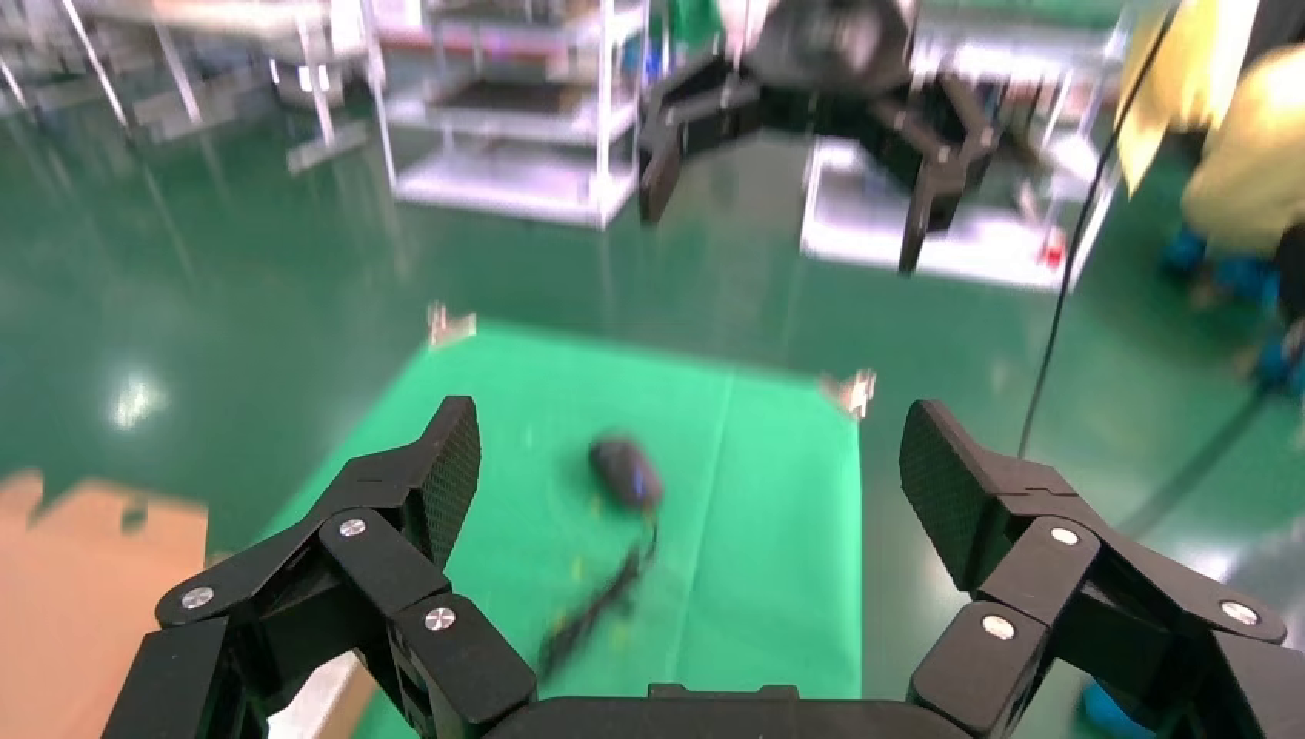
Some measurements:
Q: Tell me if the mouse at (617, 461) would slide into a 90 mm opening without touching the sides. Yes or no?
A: yes
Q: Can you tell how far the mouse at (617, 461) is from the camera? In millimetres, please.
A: 588
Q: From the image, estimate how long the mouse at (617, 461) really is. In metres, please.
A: 0.078
